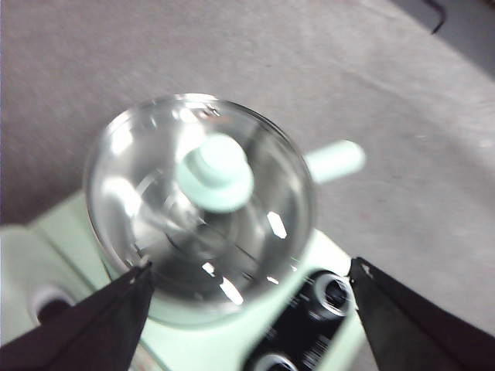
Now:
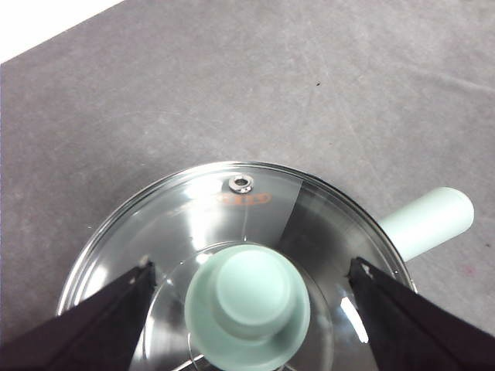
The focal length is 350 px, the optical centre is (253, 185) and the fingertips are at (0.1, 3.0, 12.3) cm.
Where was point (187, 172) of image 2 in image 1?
[175, 98]
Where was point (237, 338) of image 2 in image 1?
[209, 187]
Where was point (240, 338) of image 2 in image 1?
[211, 184]
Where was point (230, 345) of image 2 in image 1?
[204, 190]
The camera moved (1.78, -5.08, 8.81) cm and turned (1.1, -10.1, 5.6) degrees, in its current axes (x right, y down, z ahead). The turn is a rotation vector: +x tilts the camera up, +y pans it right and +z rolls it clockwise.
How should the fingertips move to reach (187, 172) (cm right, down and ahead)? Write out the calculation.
Match in image 1: (175, 98)
Lens distortion: small
With the camera's turn undone = (175, 98) rotated by (-1.1, 10.1, -5.6) degrees = (231, 112)
Disparity in y = 112 - 172 = -60 px
Pixels from centre = 112 - 185 = -73 px
Depth = (focal length · move down - pixels from centre · move ahead) / disparity = (350 · (-5.08) - (-73) · 8.81) / (-60) = (-1778 - (-643.13)) / (-60) = -1134.87 / (-60) = 18.9 cm
Right of the camera = (x - centre x) · depth / focal length = (187 - 253) · 18.9 / 350 = -3.6 cm
Down from the camera = (y - centre y) · depth / focal length = (172 - 185) · 18.9 / 350 = -0.7 cm
Offset = (right, down, depth) - fingertips = (-3.6, -0.7, 18.9) - (0.1, 3.0, 12.3) = (-3.7, -3.7, 6.6) cm
Would the fingertips close on that exact spot? no
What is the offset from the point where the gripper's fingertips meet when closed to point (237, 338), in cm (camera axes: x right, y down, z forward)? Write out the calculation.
Match in image 1: (209, 187)
Lens distortion: small
With the camera's turn undone = (209, 187) rotated by (-1.1, 10.1, -5.6) degrees = (272, 195)
Disparity in y = 195 - 338 = -143 px
Pixels from centre = 195 - 185 = 10 px
Depth = (focal length · move down - pixels from centre · move ahead) / disparity = (350 · (-5.08) - 10 · 8.81) / (-143) = (-1778 - 88.1) / (-143) = -1866.1 / (-143) = 13.0 cm
Right of the camera = (x - centre x) · depth / focal length = (237 - 253) · 13.0 / 350 = -0.6 cm
Down from the camera = (y - centre y) · depth / focal length = (338 - 185) · 13.0 / 350 = 5.7 cm
Offset = (right, down, depth) - fingertips = (-0.6, 5.7, 13.0) - (0.1, 3.0, 12.3) = (-0.7, 2.7, 0.7) cm
Would the fingertips close on that exact spot? no
